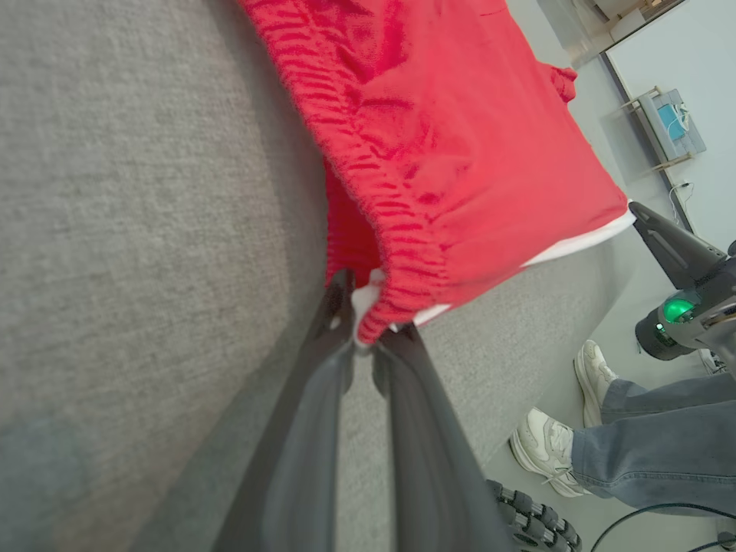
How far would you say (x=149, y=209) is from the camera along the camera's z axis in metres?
0.071

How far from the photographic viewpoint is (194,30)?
0.084 m

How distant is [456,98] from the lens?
140 millimetres

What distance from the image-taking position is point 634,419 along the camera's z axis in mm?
701

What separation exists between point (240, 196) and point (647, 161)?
11.621ft

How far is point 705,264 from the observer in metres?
0.287

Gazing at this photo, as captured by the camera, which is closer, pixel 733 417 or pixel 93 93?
pixel 93 93

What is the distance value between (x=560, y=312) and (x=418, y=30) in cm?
17.6

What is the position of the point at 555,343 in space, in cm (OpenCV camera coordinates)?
(10.8, 3.9, 22.0)

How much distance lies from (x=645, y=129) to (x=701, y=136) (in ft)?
1.145

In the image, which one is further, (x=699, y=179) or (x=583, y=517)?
(x=699, y=179)

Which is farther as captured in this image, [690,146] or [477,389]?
[690,146]

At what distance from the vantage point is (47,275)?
0.190 feet

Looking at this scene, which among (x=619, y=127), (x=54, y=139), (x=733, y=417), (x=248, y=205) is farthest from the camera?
(x=619, y=127)

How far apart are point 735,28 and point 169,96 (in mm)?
3771

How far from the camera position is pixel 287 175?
0.314 feet

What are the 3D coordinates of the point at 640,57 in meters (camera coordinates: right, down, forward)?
(2.049, -1.641, 2.763)

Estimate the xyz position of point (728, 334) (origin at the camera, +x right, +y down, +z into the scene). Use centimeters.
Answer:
(27.6, 4.5, 28.9)

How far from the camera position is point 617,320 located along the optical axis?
1.318m

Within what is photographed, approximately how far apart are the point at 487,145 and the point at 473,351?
0.081 m

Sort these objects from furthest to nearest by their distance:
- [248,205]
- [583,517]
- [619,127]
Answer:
[619,127], [583,517], [248,205]

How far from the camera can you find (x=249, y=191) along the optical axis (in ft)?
0.285

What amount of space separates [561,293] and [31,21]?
25.3cm
